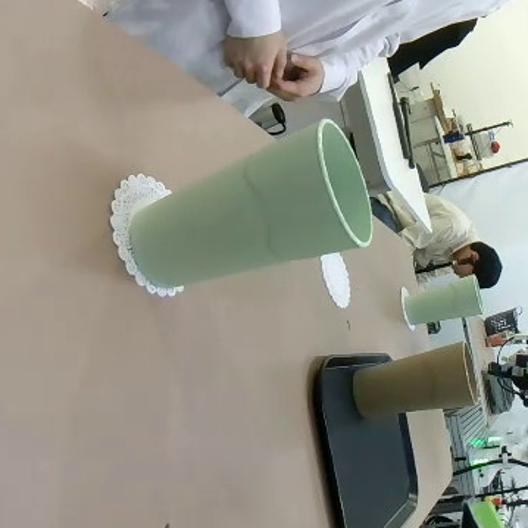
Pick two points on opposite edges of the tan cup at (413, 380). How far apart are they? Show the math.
Physical size ~ 6.9 cm
Endpoints: (407, 357), (420, 408)
Apparent size = sqrt((420 - 407)**2 + (408 - 357)**2) = 53 px
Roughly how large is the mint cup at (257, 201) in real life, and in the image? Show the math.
Physical size ~ 17.1 cm
Endpoints: (130, 229), (363, 179)
Apparent size = sqrt((363 - 130)**2 + (229 - 179)**2) = 238 px
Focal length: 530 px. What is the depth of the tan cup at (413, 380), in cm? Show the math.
Depth = focal length * physical size / apparent size = 530 * 6.9 / 53 = 69.0 cm
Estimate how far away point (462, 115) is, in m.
4.734
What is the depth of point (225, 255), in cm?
34.5
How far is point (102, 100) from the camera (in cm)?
35.9
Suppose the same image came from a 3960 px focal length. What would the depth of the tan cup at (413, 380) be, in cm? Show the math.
Depth = focal length * physical size / apparent size = 3960 * 6.9 / 53 = 515.5 cm
